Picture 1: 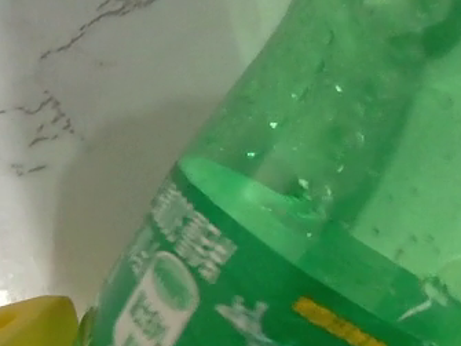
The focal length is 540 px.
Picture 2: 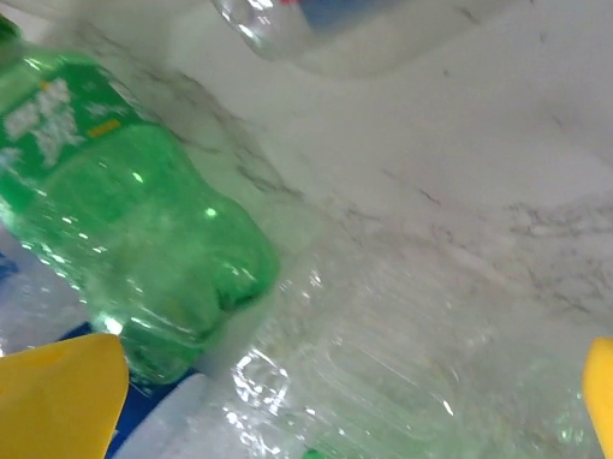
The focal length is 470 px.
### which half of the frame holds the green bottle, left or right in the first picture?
Right.

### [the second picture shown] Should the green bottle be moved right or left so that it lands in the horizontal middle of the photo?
Right.

